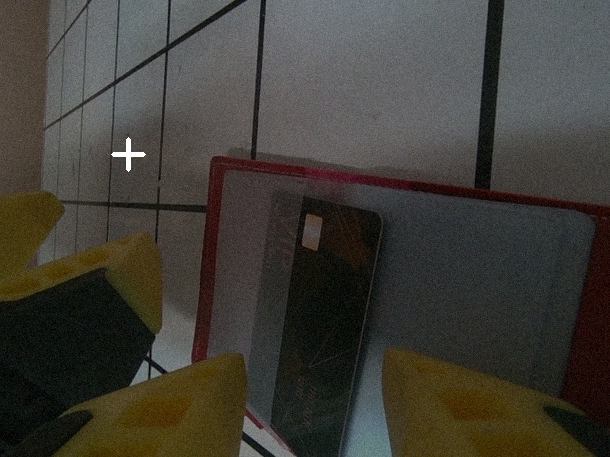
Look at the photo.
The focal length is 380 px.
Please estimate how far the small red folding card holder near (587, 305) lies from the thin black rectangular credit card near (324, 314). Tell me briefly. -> About 0.068 metres apart.
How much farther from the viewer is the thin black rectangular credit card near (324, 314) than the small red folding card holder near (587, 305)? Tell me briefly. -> Something like 0.046 metres.
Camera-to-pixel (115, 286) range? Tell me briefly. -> Approximately 0.126 metres.
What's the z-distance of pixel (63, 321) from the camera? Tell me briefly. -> Its depth is about 0.114 metres.
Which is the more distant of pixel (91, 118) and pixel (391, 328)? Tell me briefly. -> Looks like pixel (91, 118).
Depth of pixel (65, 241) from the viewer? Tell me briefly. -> That's 0.419 metres.
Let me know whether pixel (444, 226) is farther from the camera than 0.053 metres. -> yes
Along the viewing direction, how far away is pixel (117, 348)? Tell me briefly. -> The depth is 0.131 metres.
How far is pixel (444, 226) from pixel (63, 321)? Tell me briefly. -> That's roughly 0.114 metres.
